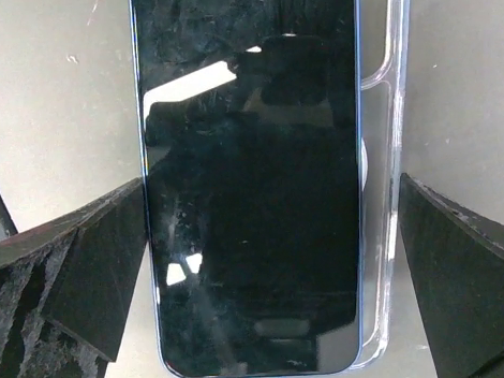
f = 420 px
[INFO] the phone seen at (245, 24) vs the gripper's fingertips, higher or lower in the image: higher
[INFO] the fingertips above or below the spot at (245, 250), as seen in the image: above
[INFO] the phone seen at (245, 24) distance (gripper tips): 57 mm
